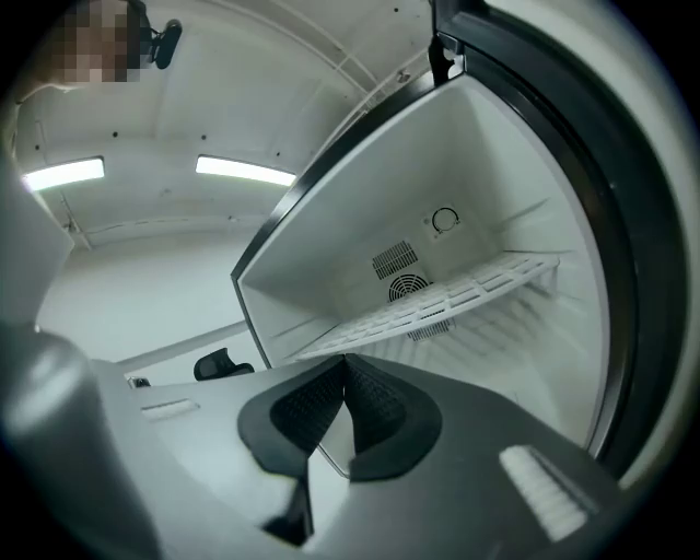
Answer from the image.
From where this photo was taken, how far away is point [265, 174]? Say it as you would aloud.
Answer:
one hundred sixty-eight centimetres
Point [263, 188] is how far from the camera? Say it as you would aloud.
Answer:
two hundred forty-four centimetres
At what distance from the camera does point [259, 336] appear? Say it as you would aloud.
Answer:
twenty-four centimetres
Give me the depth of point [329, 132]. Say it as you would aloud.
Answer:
two hundred eight centimetres
